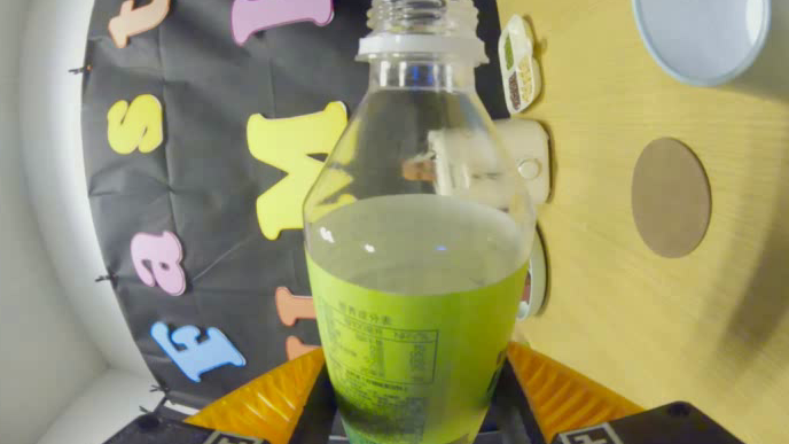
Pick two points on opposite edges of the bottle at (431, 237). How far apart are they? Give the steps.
Real size ≈ 5.1 cm
Endpoints: (303, 212), (528, 257)
Apparent size = √((528 − 303)² + (257 − 212)²) = 229 px
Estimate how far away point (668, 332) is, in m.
0.231
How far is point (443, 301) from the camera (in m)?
0.070
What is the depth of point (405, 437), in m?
0.085
